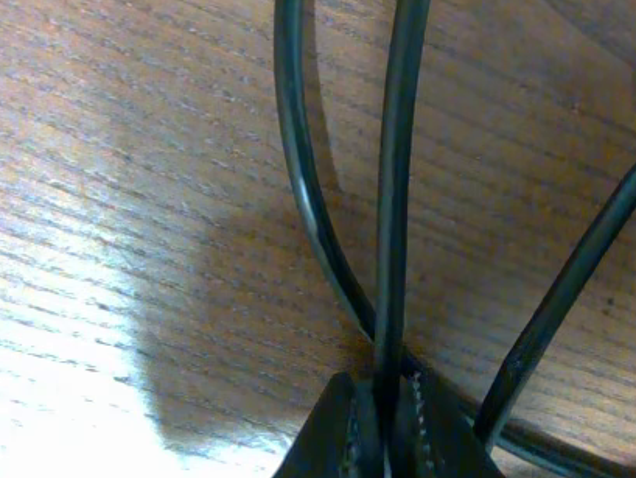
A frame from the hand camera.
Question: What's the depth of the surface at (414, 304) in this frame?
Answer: approx. 100 mm

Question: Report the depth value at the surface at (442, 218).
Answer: approx. 97 mm

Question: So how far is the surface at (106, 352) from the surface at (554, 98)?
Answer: approx. 98 mm

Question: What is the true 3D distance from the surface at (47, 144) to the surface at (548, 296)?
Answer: approx. 97 mm

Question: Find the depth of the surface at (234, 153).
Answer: approx. 94 mm

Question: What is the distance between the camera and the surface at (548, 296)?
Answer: approx. 99 mm

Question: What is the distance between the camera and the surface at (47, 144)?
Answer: approx. 92 mm

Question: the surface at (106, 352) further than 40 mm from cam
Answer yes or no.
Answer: yes

